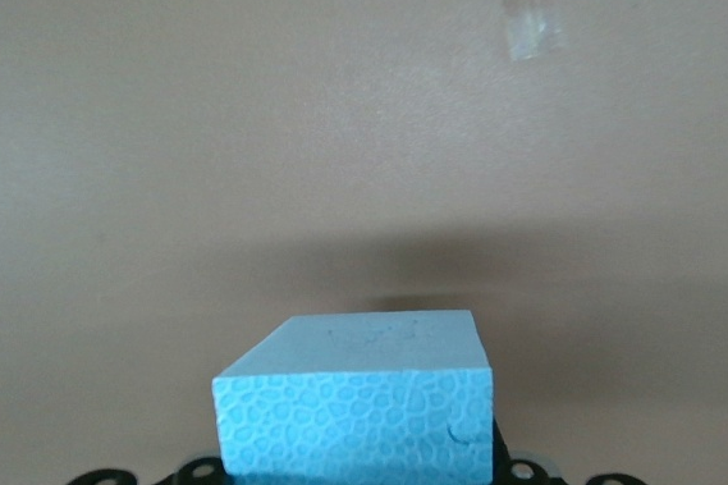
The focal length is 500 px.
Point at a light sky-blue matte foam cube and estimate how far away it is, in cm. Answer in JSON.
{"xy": [370, 398], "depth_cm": 10.8}
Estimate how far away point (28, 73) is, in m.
0.241
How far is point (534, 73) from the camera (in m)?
0.223
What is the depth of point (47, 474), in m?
0.276
